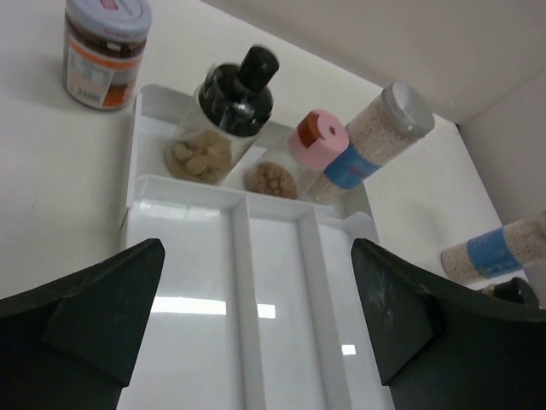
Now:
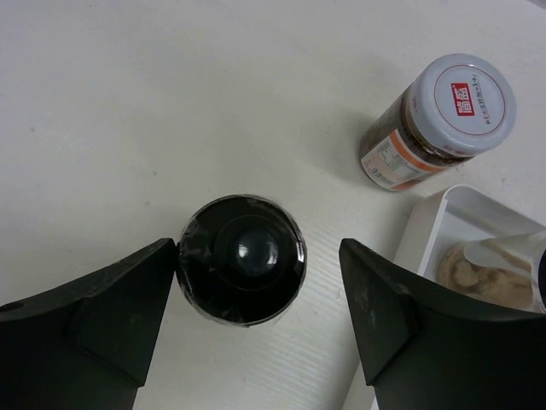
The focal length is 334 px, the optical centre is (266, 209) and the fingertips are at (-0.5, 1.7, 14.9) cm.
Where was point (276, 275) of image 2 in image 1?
out of view
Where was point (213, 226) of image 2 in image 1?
out of view
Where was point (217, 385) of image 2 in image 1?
out of view
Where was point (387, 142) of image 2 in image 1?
[71, 52]
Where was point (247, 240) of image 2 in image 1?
out of view
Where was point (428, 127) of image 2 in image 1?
[82, 14]
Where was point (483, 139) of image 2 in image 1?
[133, 23]
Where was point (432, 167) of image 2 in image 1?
[113, 63]
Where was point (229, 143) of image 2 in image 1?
out of view
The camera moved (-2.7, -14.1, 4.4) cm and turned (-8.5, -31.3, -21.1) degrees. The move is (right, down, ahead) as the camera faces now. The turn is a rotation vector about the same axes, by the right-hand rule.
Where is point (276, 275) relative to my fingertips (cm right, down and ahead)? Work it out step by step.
Match in image 1: out of view, so can't triangulate
Estimated depth ~ 13.4 cm
Right of the camera = (x - centre x) * depth / focal length = (276 - 266) * 13.4 / 334 = 0.4 cm
Down from the camera = (y - centre y) * depth / focal length = (275 - 209) * 13.4 / 334 = 2.6 cm
Offset = (right, down, depth) - fingertips = (0.4, 2.6, 13.4) - (-0.5, 1.7, 14.9) = (0.9, 0.9, -1.5) cm
Would closing now pinch that exact spot? yes
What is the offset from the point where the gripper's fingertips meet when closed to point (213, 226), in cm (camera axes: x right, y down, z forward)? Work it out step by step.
Match in image 1: out of view, so can't triangulate
Estimated depth ~ 13.3 cm
Right of the camera = (x - centre x) * depth / focal length = (213 - 266) * 13.3 / 334 = -2.1 cm
Down from the camera = (y - centre y) * depth / focal length = (226 - 209) * 13.3 / 334 = 0.7 cm
Offset = (right, down, depth) - fingertips = (-2.1, 0.7, 13.3) - (-0.5, 1.7, 14.9) = (-1.6, -1.0, -1.6) cm
Would closing now pinch that exact spot? no
